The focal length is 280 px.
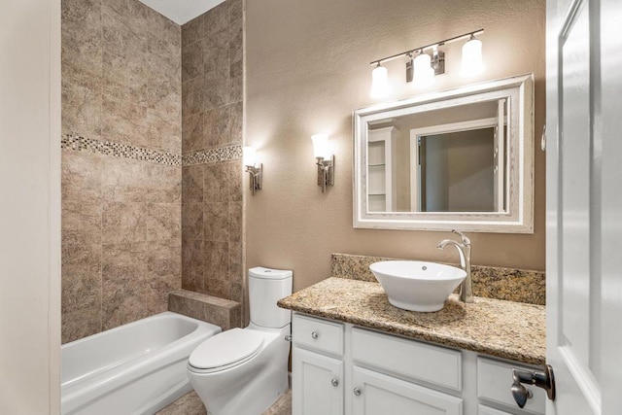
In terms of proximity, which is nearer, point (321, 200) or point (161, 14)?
point (321, 200)

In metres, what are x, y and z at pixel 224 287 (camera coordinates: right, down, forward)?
(-0.75, 0.69, 2.45)

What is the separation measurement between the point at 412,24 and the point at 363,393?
193cm

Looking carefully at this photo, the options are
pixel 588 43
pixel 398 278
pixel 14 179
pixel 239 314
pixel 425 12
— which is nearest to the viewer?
pixel 14 179

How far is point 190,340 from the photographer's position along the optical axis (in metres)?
2.01

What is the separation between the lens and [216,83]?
250 cm

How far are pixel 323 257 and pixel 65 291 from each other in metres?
1.84

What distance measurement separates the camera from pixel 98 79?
2182 millimetres

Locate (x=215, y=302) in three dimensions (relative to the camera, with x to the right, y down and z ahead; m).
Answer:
(-0.80, 0.80, 2.37)

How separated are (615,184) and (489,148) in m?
1.27

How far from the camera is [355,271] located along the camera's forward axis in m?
1.79

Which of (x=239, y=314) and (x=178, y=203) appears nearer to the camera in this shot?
(x=239, y=314)

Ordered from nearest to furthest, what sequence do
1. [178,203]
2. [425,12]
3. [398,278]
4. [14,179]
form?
[14,179] < [398,278] < [425,12] < [178,203]

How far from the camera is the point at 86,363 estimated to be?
6.72 feet

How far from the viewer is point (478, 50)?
4.63ft

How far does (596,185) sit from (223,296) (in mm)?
2486

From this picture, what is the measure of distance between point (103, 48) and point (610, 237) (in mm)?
3009

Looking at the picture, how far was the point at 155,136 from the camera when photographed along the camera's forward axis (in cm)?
256

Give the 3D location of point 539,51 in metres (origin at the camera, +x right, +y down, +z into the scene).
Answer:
(1.07, -0.73, 1.33)

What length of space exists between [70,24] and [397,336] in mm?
2894

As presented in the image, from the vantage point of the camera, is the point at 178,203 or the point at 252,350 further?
the point at 178,203

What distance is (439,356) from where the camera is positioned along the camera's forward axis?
1033mm

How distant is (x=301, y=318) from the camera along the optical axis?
1360 millimetres
